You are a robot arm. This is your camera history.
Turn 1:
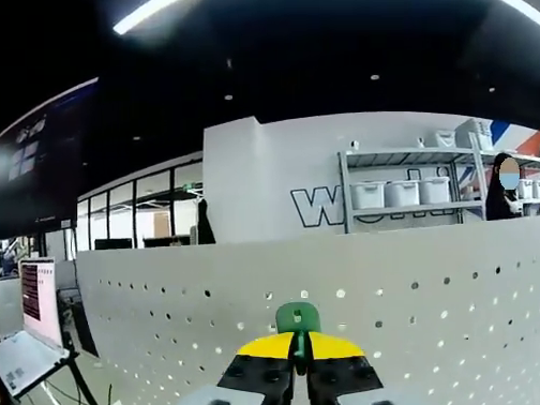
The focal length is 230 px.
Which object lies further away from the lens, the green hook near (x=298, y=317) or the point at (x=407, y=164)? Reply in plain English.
The more distant is the point at (x=407, y=164).
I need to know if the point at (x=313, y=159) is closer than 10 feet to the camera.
Yep.
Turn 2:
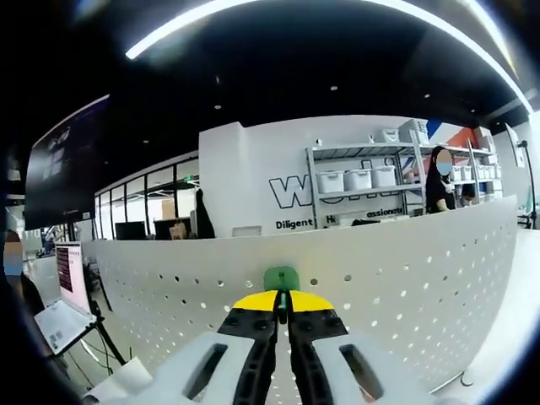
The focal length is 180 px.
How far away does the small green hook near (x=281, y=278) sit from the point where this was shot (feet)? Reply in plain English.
Its depth is about 0.4 feet.
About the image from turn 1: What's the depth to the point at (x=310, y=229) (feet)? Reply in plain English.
Maybe 8.4 feet.
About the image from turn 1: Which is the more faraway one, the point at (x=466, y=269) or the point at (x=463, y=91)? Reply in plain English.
The farther one is the point at (x=463, y=91).
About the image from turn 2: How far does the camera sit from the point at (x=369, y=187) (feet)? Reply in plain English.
It's about 6.6 feet away.
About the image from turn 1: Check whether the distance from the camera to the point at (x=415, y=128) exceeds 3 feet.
Yep.
